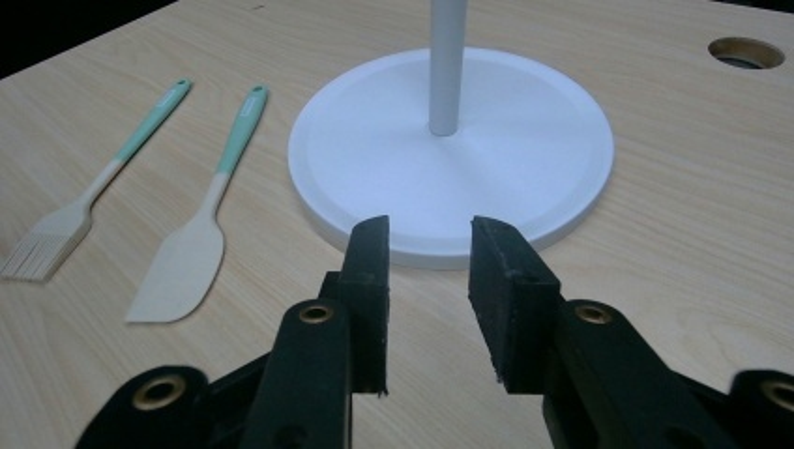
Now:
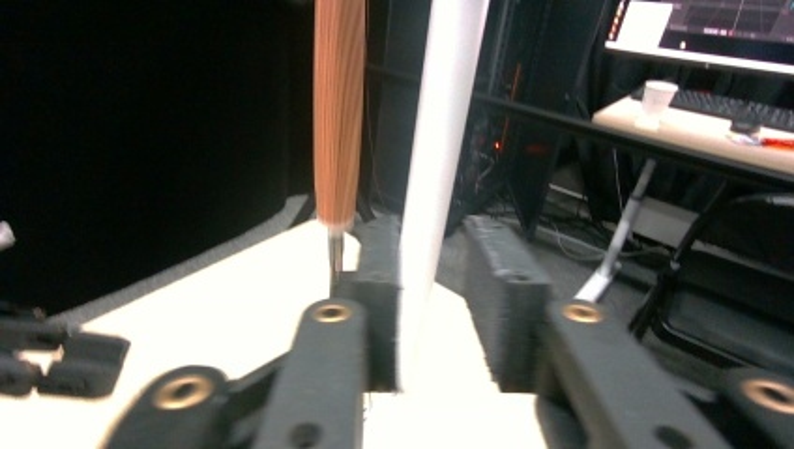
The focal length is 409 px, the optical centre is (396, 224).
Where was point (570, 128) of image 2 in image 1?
out of view
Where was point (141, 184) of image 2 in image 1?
out of view
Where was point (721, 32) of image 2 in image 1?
out of view
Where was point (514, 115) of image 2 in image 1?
out of view
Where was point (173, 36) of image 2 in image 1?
out of view
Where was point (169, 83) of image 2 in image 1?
out of view
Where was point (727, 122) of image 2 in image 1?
out of view
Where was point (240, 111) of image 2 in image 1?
out of view
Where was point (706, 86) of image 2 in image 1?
out of view
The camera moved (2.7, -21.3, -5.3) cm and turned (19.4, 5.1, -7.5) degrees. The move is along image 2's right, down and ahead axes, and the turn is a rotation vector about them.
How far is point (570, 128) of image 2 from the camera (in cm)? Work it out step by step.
In image 1: out of view, so can't triangulate
Depth ~ 101.4 cm
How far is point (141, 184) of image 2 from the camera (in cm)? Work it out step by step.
In image 1: out of view, so can't triangulate
Depth ~ 118.4 cm
